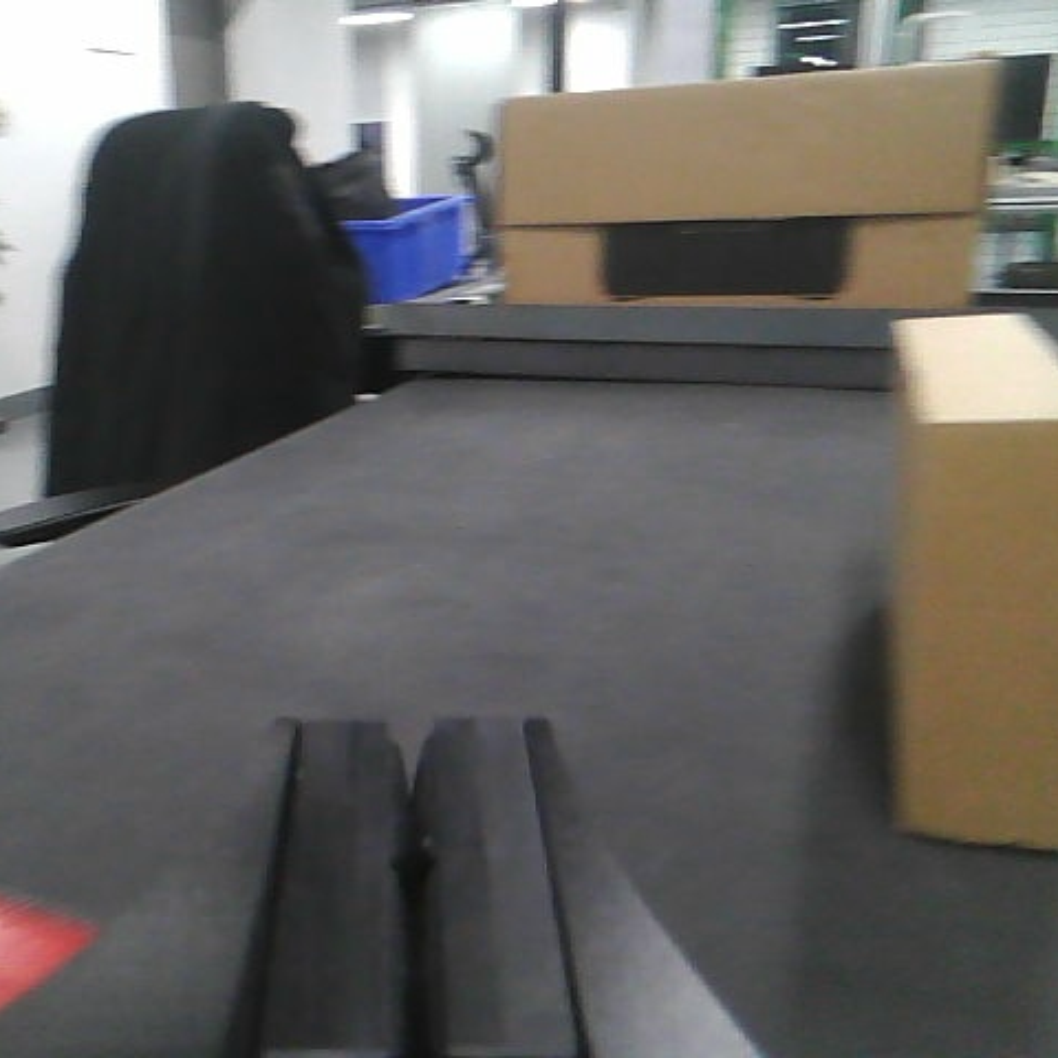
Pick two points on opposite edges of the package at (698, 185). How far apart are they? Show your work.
True size ≈ 48.4 cm
Opposite edges: (501, 185), (986, 185)
Apparent size = 986 − 501 = 485 px
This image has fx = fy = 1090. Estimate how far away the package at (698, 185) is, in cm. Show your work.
Distance = focal length × true size / apparent size = 1090 × 48.4 / 485 = 108.8 cm
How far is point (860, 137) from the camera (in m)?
1.06
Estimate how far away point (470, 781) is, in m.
0.10
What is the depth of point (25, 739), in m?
0.48
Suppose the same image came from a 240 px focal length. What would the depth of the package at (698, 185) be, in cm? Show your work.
Distance = focal length × true size / apparent size = 240 × 48.4 / 485 = 24.0 cm
